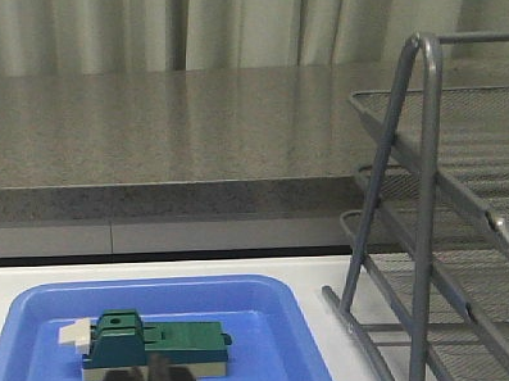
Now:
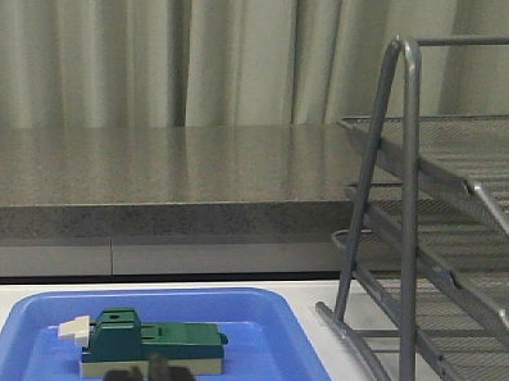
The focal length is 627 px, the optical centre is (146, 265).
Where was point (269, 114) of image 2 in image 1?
[275, 53]
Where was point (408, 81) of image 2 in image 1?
[428, 82]
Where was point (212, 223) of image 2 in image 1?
[215, 202]
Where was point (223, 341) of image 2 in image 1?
[227, 342]
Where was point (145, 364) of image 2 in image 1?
[146, 368]
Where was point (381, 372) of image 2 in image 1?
[388, 377]
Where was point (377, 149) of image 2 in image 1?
[391, 146]
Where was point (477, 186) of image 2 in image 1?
[499, 221]
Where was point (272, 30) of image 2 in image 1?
out of view
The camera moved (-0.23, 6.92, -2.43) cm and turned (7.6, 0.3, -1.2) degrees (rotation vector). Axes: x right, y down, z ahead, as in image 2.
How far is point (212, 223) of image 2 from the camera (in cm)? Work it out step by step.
In image 1: (215, 202)
Lens distortion: small
Without the rotation = (215, 202) rotated by (-7.6, -0.3, 1.2) degrees = (212, 287)
Parallax in y = 287 − 223 = 64 px
Pixels from centre = 287 − 265 = 22 px
Depth = (focal length × move down − pixels from centre × move ahead) ÷ parallax = (627 × 6.92 − 22 × (-2.43)) ÷ 64 = (4338.84 − (-53.46)) ÷ 64 = 4392.3 ÷ 64 = 68.6 cm
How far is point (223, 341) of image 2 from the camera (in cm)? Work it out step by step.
In image 1: (227, 342)
Lens distortion: small
Without the rotation = (227, 342) rotated by (-7.6, -0.3, 1.2) degrees = (223, 430)
Parallax in y = 430 − 341 = 89 px
Pixels from centre = 430 − 265 = 165 px
Depth = (focal length × move down − pixels from centre × move ahead) ÷ parallax = (627 × 6.92 − 165 × (-2.43)) ÷ 89 = (4338.84 − (-400.95)) ÷ 89 = 4739.79 ÷ 89 = 53.3 cm
